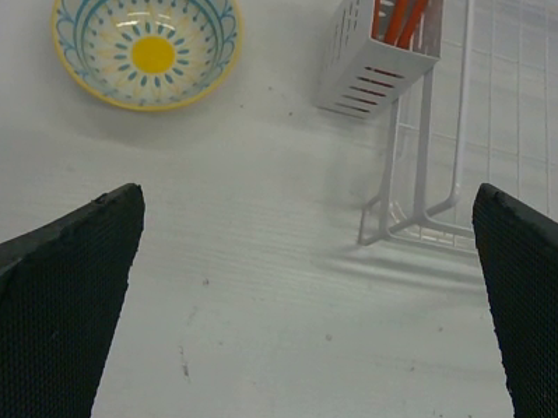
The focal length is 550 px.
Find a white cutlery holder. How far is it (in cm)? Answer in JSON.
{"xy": [372, 45], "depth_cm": 33.1}
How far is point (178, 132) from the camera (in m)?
0.392
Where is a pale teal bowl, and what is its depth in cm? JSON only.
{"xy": [146, 25], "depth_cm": 40.0}
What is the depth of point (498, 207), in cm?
12.5
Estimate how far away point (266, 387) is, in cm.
35.0
